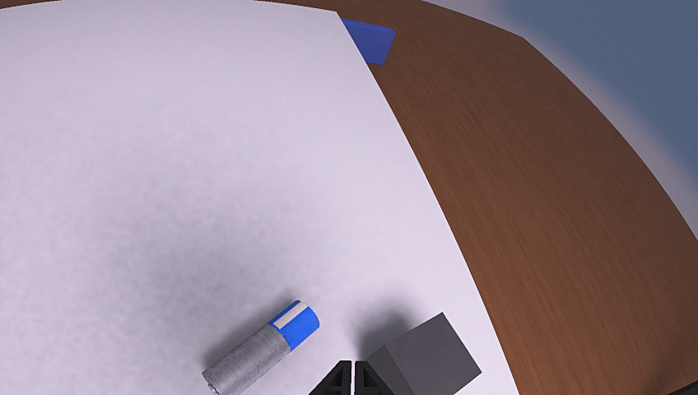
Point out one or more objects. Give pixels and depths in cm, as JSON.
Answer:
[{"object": "battery", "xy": [262, 350], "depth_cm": 16.5}, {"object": "cube", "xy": [425, 360], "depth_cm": 16.4}]

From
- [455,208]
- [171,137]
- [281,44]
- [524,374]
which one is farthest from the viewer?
[455,208]

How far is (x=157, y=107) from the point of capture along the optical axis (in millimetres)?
288

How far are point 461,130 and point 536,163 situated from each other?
583 millimetres

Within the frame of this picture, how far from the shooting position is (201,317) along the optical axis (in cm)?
18.5

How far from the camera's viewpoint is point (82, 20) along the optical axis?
14.22 inches

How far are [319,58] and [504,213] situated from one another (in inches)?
56.95

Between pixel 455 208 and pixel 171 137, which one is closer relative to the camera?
pixel 171 137

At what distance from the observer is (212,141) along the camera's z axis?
280 millimetres

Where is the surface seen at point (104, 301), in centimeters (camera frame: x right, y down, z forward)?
(-14.7, 6.3, 16.8)

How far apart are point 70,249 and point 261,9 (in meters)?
0.470

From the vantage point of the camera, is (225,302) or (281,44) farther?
(281,44)

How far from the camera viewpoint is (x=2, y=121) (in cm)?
21.6

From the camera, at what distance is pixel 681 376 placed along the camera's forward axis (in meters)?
1.204

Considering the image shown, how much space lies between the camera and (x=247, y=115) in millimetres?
314

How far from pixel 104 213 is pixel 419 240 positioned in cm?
23.9

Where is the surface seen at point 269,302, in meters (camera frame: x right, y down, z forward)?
(-0.049, 0.065, 0.205)

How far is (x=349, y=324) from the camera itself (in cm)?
21.1
